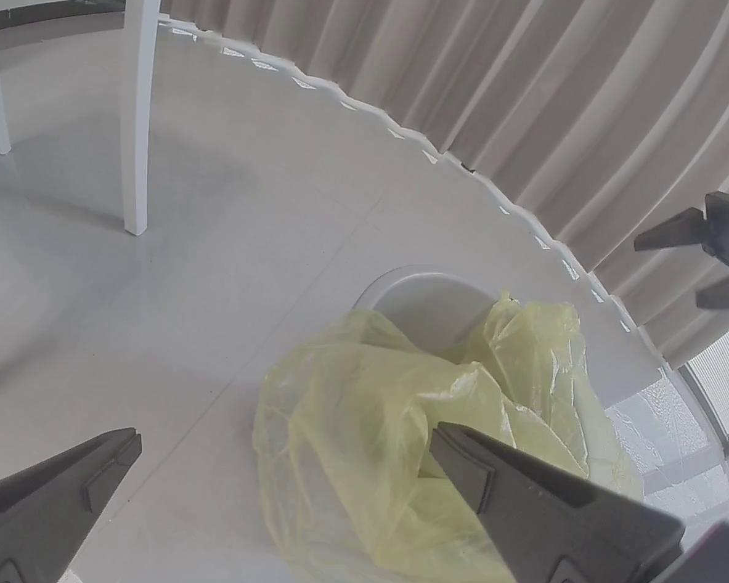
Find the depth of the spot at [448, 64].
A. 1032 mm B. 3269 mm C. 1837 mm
A
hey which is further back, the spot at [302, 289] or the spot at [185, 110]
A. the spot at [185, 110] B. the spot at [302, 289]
A
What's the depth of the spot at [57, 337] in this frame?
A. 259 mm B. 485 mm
A
